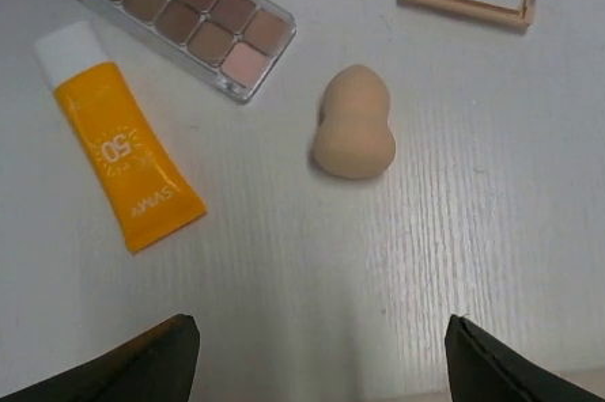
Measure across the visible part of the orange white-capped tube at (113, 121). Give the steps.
Physical size ≈ 11.5 cm
Edge pixels: (67, 28), (169, 233)
Apparent size = √((169 - 67)² + (233 - 28)²) = 229 px
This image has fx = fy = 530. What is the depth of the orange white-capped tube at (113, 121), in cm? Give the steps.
Depth = focal length × physical size / apparent size = 530 × 11.5 / 229 = 26.6 cm
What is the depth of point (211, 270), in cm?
27.5
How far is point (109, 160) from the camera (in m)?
0.26
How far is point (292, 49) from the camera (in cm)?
28.1
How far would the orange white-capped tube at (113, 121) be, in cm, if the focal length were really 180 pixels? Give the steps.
Depth = focal length × physical size / apparent size = 180 × 11.5 / 229 = 9.0 cm
